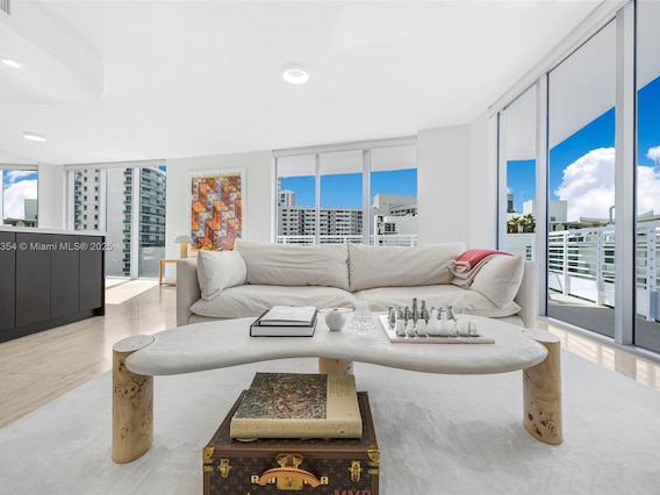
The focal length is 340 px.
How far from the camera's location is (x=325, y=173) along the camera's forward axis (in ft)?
19.1

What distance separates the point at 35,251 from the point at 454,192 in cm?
464

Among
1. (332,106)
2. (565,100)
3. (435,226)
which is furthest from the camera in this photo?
(435,226)

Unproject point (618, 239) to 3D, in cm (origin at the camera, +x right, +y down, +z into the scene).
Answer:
(201, -5, 234)

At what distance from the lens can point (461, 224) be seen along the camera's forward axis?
4.73 m

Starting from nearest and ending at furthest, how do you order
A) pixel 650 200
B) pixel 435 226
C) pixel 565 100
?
pixel 650 200
pixel 565 100
pixel 435 226

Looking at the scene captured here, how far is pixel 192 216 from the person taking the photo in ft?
20.8

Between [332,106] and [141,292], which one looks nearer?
[332,106]

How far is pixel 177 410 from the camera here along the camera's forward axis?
4.68 ft

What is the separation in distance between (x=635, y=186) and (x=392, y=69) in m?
2.19

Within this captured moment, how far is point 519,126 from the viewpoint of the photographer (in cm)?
405

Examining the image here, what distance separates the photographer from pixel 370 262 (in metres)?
2.70

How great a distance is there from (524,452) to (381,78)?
333 cm

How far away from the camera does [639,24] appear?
7.60 feet

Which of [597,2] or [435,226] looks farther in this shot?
[435,226]

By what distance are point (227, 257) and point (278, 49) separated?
6.15 feet

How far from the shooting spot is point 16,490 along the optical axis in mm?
975

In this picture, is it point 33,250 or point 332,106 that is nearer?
point 33,250

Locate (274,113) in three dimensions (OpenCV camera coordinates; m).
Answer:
(-0.69, -1.69, 4.33)

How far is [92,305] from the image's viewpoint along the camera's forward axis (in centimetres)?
338

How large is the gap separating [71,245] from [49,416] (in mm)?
2283

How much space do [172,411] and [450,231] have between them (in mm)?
4214

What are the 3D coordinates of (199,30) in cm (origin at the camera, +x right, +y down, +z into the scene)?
(-103, -171, 271)
